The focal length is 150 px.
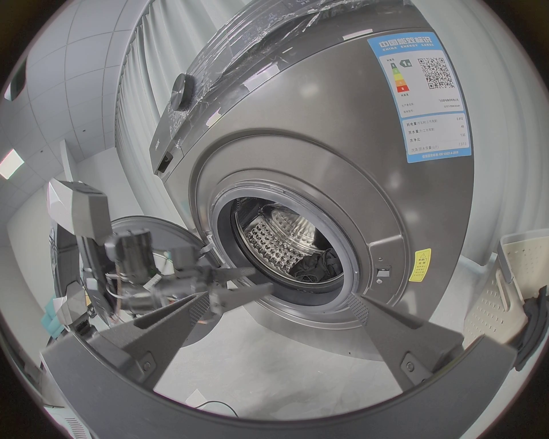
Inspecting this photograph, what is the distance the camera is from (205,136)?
0.190m

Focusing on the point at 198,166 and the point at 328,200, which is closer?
the point at 328,200

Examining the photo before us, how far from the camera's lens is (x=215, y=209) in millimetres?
286

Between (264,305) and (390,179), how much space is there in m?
0.455

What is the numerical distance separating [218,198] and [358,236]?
23.8 cm

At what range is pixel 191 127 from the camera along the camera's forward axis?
19.2 centimetres

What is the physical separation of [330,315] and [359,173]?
305 mm

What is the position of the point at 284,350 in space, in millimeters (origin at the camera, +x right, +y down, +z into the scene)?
(37, 534, 477)

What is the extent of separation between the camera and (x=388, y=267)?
159 millimetres

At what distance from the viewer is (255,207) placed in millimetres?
585

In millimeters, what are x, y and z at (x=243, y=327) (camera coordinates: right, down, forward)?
(-161, 551, 642)

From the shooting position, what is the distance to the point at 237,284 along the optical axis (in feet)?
1.463

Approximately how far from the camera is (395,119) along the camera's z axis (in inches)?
3.30

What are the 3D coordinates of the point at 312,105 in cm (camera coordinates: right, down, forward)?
(3.4, -10.3, 11.1)

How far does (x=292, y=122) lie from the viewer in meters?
0.129

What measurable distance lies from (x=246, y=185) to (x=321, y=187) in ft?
0.358

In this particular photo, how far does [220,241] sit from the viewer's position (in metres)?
0.350

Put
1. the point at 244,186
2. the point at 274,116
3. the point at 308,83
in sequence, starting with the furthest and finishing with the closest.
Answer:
the point at 244,186 → the point at 274,116 → the point at 308,83

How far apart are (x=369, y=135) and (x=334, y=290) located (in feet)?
1.014

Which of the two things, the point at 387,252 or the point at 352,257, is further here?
the point at 352,257

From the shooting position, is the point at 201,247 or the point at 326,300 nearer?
the point at 326,300

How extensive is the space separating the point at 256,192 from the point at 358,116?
0.497 ft

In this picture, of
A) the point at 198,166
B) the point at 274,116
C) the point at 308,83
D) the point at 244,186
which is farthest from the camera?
the point at 198,166
